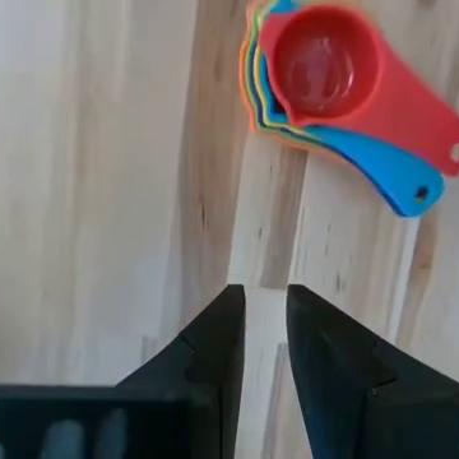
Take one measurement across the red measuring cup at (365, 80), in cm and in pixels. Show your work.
Real span ≈ 11.0 cm
Endpoints: (260, 46), (450, 108)
Span in pixels = sqrt((450 - 260)^2 + (108 - 46)^2) = 200 px
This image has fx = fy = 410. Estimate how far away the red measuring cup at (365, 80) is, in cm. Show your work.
Depth = focal length * real span / span in pixels = 410 * 11.0 / 200 = 22.6 cm
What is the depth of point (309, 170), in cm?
29.1
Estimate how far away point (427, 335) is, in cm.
31.2
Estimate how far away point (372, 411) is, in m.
0.059
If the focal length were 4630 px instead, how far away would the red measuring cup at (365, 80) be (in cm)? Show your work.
Depth = focal length * real span / span in pixels = 4630 * 11.0 / 200 = 254.7 cm
